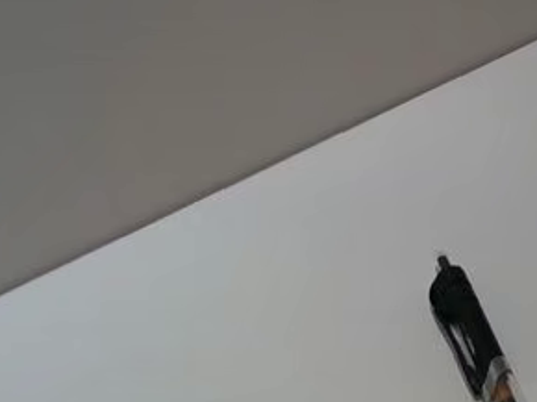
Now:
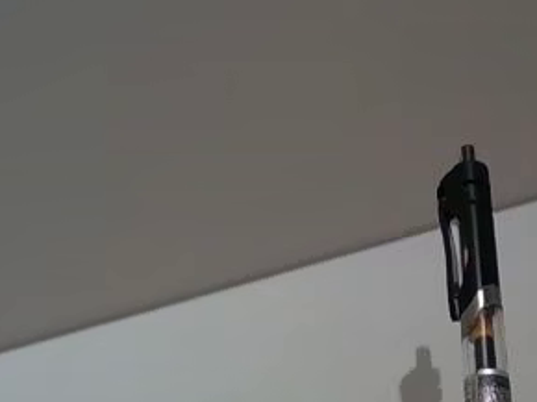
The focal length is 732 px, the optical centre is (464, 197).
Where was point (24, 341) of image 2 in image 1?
[8, 280]
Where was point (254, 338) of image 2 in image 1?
[237, 235]
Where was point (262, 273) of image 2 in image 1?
[238, 170]
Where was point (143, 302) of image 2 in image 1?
[120, 221]
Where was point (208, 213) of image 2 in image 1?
[161, 115]
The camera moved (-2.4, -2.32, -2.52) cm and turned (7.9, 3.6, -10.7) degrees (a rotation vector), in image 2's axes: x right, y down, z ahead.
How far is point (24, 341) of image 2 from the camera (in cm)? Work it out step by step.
Same point in image 1: (8, 280)
Lens distortion: too large to triangulate
Depth ~ 28.8 cm
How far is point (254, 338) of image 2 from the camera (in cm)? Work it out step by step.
Same point in image 1: (237, 235)
Lens distortion: small
Without the rotation = (237, 235) rotated by (-7.9, -3.6, 10.7) degrees = (170, 290)
Disparity in x = 170 - 254 = -84 px
Pixels from centre = 170 - 464 = -294 px
Depth = (focal length * move right - pixels from centre * move ahead) / disparity = (732 * (-2.4) - (-294) * (-2.52)) / (-84) = (-1756.8 - 740.88) / (-84) = -2497.68 / (-84) = 29.7 cm
